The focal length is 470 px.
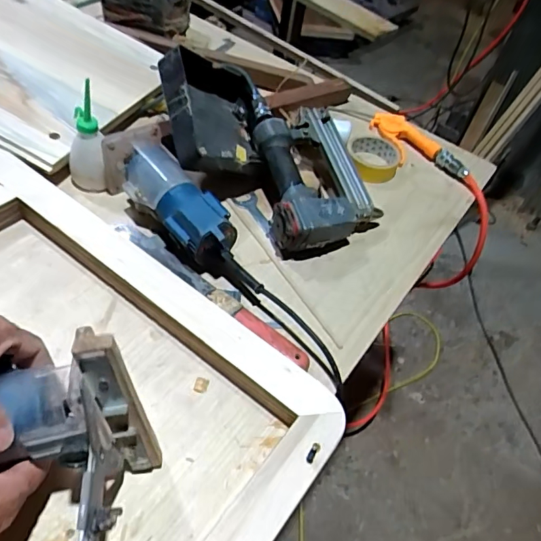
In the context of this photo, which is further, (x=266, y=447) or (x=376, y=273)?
(x=376, y=273)

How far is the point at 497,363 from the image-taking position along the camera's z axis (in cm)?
145.5

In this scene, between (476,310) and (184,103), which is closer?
(184,103)

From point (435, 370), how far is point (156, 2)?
119.4cm

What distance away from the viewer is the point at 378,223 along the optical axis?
0.689 meters

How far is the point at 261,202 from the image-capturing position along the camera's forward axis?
0.692 meters

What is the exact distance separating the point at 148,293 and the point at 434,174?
53.2 centimetres

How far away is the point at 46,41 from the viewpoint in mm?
760

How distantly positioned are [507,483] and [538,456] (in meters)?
0.138

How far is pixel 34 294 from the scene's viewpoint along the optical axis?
537mm

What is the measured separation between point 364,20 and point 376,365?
0.903 metres

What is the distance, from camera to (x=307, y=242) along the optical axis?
606mm

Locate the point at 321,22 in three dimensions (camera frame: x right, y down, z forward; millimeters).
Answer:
(238, -1165, 2229)

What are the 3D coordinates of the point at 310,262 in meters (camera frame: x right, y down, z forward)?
(0.053, -0.011, 0.635)

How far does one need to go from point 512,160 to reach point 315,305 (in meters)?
1.682

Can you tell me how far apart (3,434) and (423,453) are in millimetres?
1157

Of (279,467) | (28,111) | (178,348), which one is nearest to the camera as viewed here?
(279,467)

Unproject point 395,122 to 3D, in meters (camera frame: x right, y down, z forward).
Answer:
(0.222, -0.263, 0.844)

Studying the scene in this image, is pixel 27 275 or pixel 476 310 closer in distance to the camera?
pixel 27 275

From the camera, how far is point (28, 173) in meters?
0.601

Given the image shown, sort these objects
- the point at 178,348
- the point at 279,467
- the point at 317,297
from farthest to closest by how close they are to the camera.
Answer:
the point at 317,297, the point at 178,348, the point at 279,467

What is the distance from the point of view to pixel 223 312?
1.733 feet

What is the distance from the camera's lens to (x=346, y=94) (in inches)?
34.84
